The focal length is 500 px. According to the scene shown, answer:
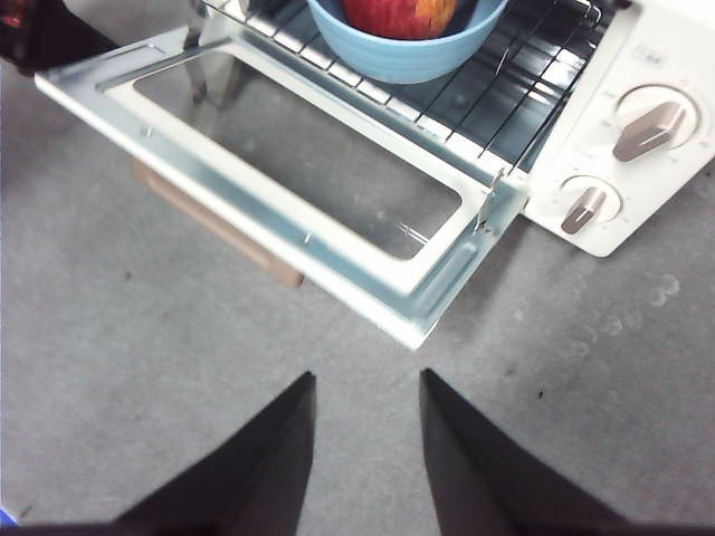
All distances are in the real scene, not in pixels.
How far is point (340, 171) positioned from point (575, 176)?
182 millimetres

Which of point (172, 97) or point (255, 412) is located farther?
point (172, 97)

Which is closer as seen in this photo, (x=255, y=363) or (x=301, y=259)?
(x=301, y=259)

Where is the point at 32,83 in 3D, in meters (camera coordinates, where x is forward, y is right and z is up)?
(0.437, -0.289, 0.159)

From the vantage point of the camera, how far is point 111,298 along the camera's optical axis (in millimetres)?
361

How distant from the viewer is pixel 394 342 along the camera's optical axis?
0.352m

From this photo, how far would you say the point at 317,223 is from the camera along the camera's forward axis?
0.820ft

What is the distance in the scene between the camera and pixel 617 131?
0.845 feet

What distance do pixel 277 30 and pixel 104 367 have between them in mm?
276

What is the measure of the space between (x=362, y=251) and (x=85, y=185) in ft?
0.891

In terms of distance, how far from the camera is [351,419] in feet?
1.084

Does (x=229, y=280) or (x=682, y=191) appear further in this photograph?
(x=682, y=191)

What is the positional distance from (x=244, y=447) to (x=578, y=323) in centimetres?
32.3

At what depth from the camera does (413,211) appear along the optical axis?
1.293 ft

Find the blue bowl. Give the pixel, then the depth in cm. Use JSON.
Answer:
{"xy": [401, 56], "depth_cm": 26.5}

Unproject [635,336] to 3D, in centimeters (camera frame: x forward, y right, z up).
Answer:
(35.6, 18.9, -5.0)

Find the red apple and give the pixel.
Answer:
[399, 15]

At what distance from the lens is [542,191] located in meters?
0.330

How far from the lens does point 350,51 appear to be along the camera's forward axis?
0.274 meters
